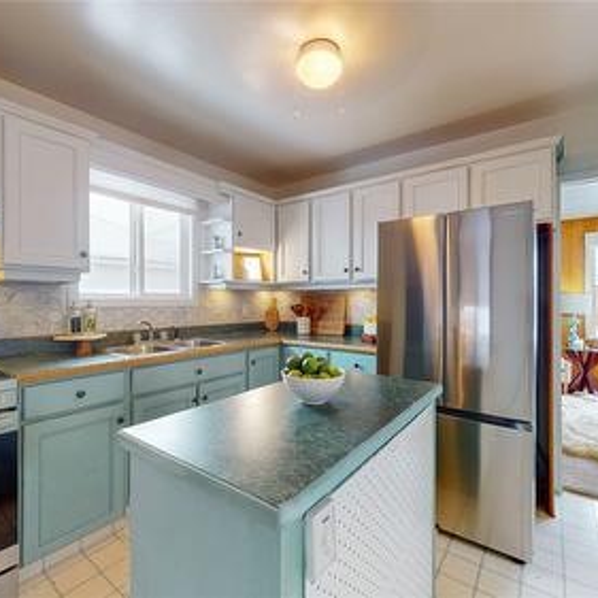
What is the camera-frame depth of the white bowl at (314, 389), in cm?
121.2
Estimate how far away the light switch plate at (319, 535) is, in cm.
75.7
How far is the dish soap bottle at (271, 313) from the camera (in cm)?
376.4
